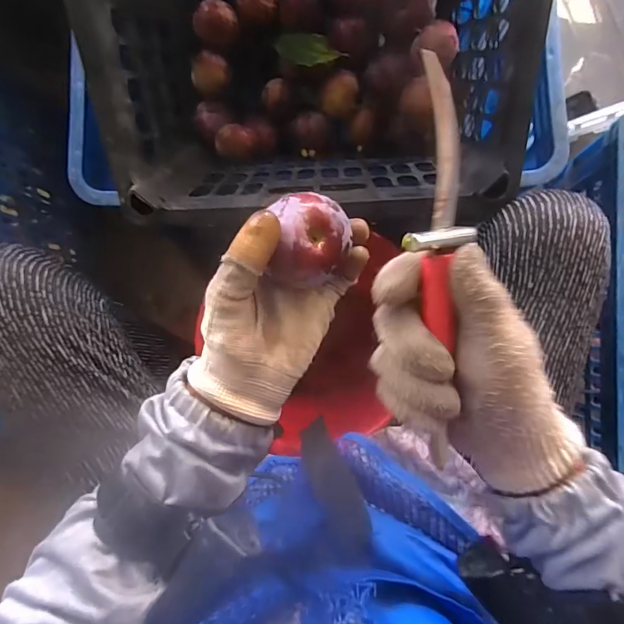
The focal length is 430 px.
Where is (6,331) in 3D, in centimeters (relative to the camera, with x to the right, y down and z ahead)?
(-24.7, 1.5, 35.1)

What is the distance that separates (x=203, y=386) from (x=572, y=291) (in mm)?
274

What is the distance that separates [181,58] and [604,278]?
494 mm

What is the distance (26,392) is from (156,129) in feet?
0.902

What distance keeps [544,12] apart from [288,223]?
0.255 m

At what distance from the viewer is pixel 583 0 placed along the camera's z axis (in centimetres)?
82.7

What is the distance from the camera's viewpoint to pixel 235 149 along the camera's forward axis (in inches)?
20.88

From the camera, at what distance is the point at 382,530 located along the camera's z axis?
338 millimetres

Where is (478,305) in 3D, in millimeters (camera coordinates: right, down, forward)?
(78, -3, 204)

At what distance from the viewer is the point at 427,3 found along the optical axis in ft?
1.559

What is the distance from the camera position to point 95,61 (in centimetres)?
33.2

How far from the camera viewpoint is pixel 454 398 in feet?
0.714

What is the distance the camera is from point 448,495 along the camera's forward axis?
0.362 m

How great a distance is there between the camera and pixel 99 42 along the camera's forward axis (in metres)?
0.333

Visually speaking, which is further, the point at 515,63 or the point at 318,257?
the point at 515,63

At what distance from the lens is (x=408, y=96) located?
48.5cm

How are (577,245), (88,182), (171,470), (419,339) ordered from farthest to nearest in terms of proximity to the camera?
1. (88,182)
2. (577,245)
3. (171,470)
4. (419,339)

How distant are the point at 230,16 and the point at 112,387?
42.9 centimetres

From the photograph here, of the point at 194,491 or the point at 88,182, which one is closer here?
the point at 194,491

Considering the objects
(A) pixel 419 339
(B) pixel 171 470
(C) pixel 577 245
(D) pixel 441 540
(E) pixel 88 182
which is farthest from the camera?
(E) pixel 88 182

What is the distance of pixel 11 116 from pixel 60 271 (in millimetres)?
477

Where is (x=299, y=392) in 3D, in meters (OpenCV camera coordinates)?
(-0.015, 0.097, 0.522)

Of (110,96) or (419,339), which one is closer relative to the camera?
(419,339)
